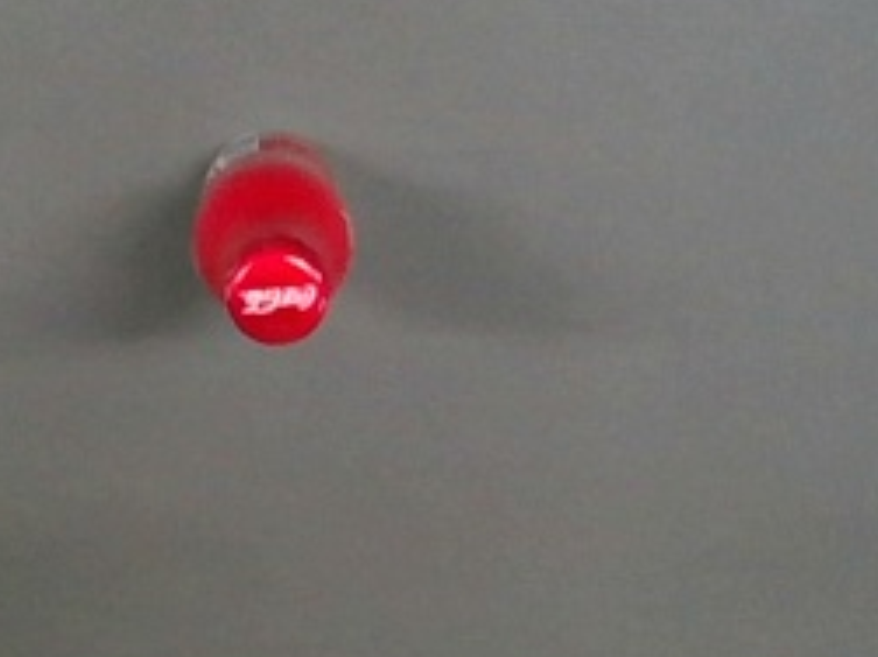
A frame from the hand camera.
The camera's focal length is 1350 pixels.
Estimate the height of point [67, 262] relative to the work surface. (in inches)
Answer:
0.0
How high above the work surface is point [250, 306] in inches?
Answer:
7.5
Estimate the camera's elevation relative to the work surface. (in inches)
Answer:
21.6
